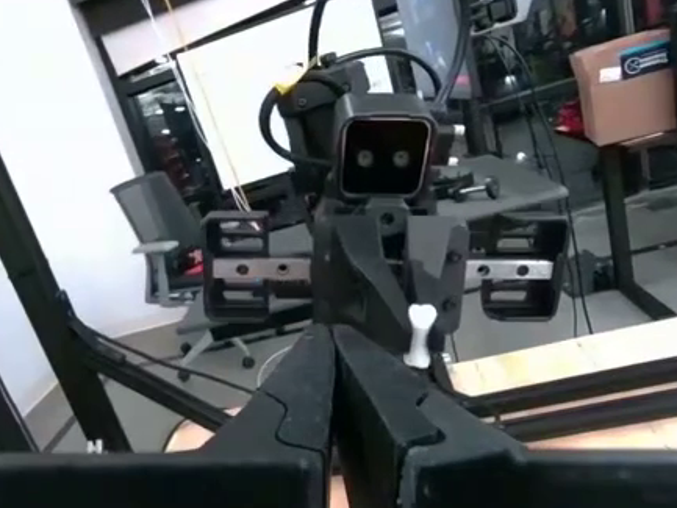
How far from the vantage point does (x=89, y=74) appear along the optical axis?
321.6cm

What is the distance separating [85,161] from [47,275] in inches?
119.76

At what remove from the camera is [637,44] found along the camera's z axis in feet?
6.288

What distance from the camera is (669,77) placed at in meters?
1.915

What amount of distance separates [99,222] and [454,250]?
11.294 ft

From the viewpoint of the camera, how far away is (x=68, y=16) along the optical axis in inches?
122.32

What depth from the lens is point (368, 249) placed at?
0.227m

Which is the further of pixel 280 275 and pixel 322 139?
pixel 322 139

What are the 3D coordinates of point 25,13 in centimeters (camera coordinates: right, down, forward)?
(-191.9, -148.0, 291.4)

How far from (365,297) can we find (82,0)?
148.19 inches

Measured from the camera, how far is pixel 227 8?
311.8 cm

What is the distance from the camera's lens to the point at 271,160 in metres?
3.069

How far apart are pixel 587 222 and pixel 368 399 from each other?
11.581ft

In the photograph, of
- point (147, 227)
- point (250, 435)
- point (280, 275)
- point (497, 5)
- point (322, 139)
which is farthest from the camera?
point (147, 227)

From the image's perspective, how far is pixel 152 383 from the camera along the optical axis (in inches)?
22.49

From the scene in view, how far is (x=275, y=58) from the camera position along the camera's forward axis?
9.521 ft

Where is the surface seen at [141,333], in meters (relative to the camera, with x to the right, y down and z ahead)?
(-1.403, 0.568, 3.468)

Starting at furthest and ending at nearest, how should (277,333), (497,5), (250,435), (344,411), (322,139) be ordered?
(277,333), (497,5), (322,139), (344,411), (250,435)

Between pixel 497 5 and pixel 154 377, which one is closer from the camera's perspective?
pixel 154 377

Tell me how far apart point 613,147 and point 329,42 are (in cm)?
157.2

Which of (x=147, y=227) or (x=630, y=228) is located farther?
(x=630, y=228)

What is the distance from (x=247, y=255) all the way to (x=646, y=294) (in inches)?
98.77

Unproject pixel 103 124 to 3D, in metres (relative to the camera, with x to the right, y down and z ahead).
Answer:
(-1.588, -0.879, 3.280)
